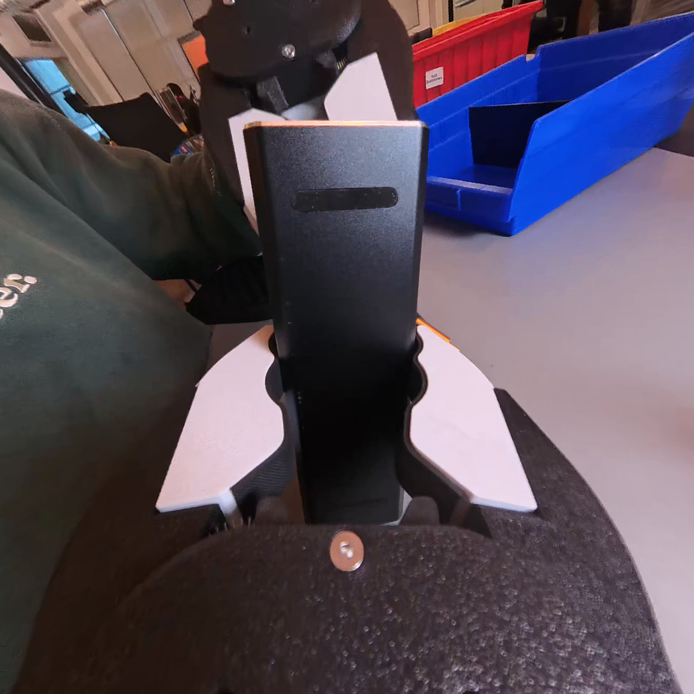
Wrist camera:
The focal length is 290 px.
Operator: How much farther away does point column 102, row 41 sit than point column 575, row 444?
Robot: 431.7 centimeters
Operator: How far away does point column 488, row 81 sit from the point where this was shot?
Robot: 40.3 centimeters
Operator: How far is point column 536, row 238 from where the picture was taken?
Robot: 29.2 centimeters
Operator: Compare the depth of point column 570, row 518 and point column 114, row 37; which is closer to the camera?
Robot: Point column 570, row 518
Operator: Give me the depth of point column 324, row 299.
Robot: 9.2 centimeters
